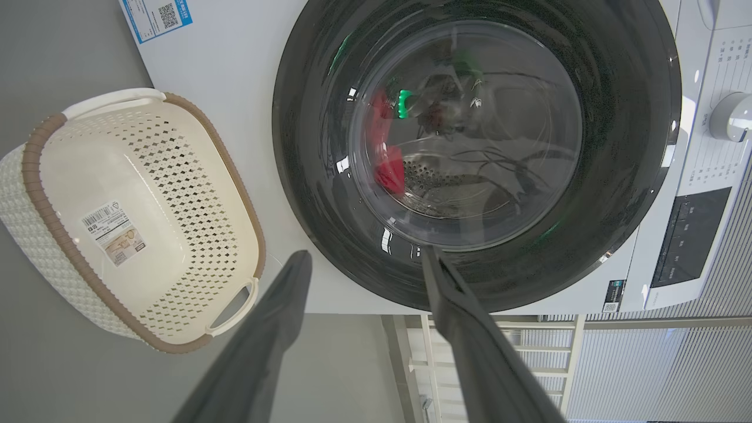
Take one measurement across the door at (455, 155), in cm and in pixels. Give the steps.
Physical size ~ 43.4 cm
Edges: (275, 155), (662, 155)
Size in pixels = 662 - 275 = 387 px
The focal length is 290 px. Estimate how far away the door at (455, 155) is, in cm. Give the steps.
Depth = focal length * physical size / size in pixels = 290 * 43.4 / 387 = 32.5 cm
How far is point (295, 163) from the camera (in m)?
0.373
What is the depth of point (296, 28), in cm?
30.5
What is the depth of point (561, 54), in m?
0.299
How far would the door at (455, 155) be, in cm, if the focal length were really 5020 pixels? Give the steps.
Depth = focal length * physical size / size in pixels = 5020 * 43.4 / 387 = 563.0 cm
